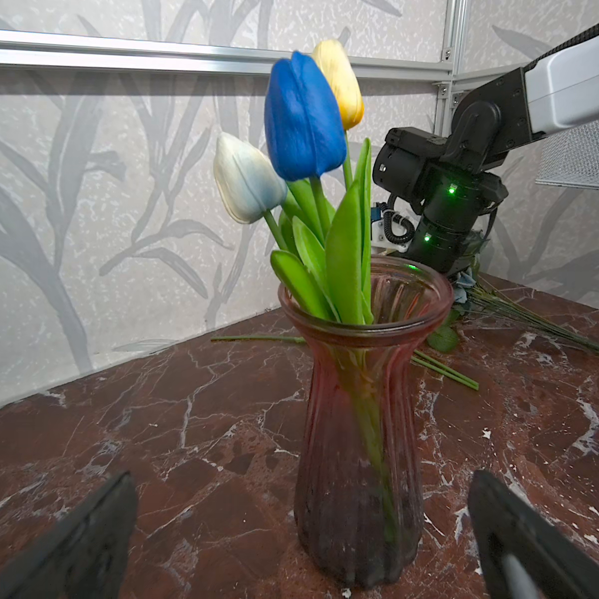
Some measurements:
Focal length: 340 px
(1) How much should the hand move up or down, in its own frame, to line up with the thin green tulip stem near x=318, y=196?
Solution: 5.9 cm up
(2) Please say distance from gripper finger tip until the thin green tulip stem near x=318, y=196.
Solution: 10.6 cm
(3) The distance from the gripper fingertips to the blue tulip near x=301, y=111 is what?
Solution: 11.4 cm
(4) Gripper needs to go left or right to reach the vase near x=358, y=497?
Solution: right
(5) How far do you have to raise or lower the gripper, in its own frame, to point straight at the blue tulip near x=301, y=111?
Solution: 9.0 cm up
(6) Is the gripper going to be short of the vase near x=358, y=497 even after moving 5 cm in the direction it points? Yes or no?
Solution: yes
